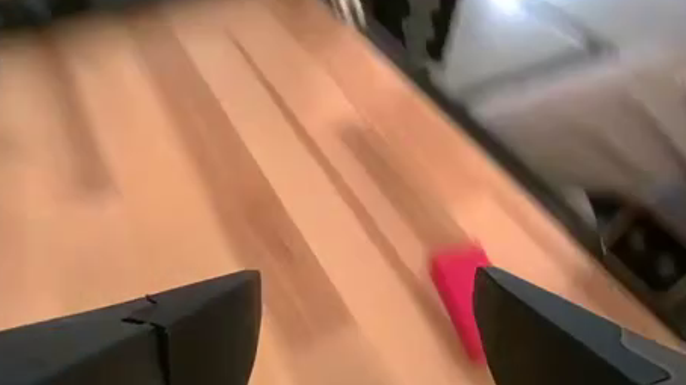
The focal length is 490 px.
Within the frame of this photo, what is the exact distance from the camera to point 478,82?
5.815 ft

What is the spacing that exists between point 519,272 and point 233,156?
0.199 metres

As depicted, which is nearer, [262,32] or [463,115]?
[463,115]

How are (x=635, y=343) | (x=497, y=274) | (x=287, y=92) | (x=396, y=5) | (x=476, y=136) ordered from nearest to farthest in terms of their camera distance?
(x=635, y=343)
(x=497, y=274)
(x=476, y=136)
(x=287, y=92)
(x=396, y=5)

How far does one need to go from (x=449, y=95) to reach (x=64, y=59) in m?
0.325

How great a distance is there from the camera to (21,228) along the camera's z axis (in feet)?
0.962

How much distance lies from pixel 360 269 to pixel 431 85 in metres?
0.185

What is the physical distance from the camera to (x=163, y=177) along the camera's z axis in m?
0.325

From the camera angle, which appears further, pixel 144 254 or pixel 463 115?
pixel 463 115

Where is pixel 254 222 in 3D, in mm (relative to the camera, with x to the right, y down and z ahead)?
(-55, 19, 303)

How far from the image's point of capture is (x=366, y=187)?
0.324 meters

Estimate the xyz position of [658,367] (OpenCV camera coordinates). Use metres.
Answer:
(0.040, 0.022, 0.063)

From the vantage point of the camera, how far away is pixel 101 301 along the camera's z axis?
10.35 inches

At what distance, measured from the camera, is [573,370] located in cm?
7.1

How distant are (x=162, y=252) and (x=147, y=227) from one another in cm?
2.3

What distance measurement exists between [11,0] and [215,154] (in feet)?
0.871

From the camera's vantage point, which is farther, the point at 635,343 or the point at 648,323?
the point at 648,323

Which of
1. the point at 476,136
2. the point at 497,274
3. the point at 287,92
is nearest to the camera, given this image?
the point at 497,274

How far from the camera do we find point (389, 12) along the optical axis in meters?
0.600

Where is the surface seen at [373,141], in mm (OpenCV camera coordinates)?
(22, -37, 354)

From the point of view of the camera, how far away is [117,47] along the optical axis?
424 millimetres

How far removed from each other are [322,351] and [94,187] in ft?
0.618

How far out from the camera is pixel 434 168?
33.9 cm
